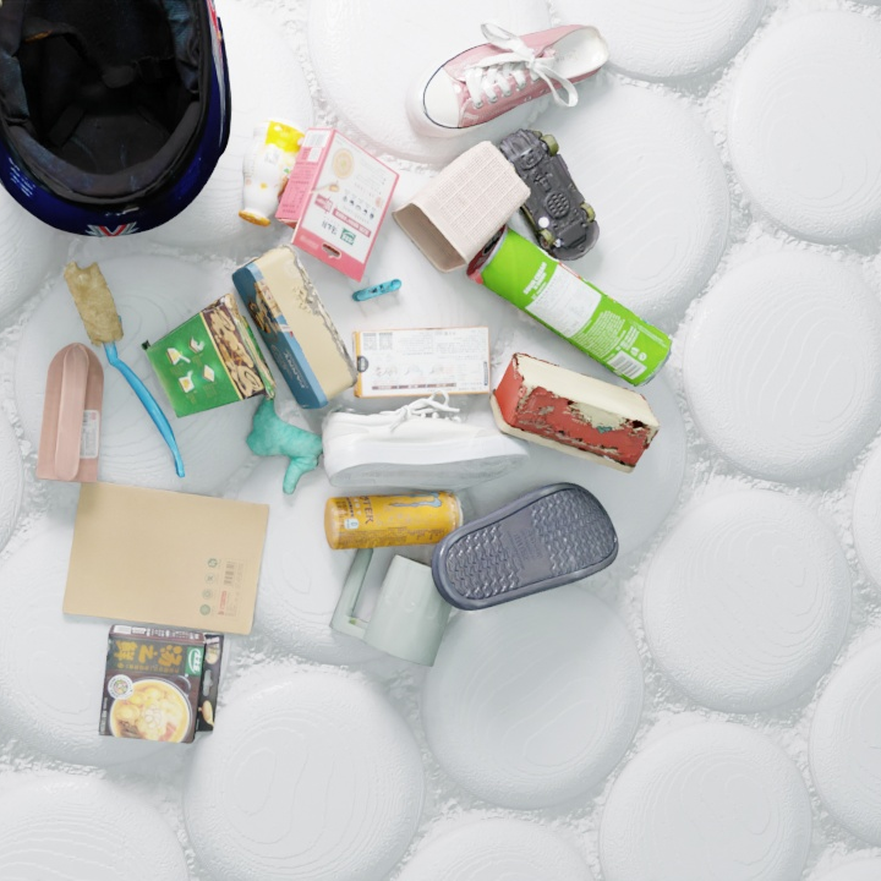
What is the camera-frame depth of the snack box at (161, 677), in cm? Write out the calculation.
Edges: (104, 677), (219, 689)
Real span across the view ≈ 12.6 cm
Apparent span = √((219 − 104)² + (689 − 677)²) = 116 px
Focal length ≈ 1120 px
Distance from the camera = focal length × real span ÷ apparent span = 1120 × 12.6 ÷ 116 = 121.7 cm
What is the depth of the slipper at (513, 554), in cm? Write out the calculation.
Edges: (432, 578), (610, 518)
Real span across the view ≈ 20.8 cm
Apparent span = √((610 − 432)² + (578 − 518)²) = 188 px
Distance from the camera = focal length × real span ÷ apparent span = 1120 × 20.8 ÷ 188 = 123.9 cm
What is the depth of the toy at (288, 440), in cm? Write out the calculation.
Edges: (253, 414), (317, 465)
Real span across the view ≈ 9.0 cm
Apparent span = √((317 − 253)² + (465 − 414)²) = 82 px
Distance from the camera = focal length × real span ÷ apparent span = 1120 × 9.0 ÷ 82 = 122.9 cm
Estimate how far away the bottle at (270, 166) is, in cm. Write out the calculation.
Edges: (285, 122), (248, 222)
Real span across the view ≈ 11.3 cm
Apparent span = √((285 − 248)² + (222 − 122)²) = 107 px
Distance from the camera = focal length × real span ÷ apparent span = 1120 × 11.3 ÷ 107 = 118.3 cm
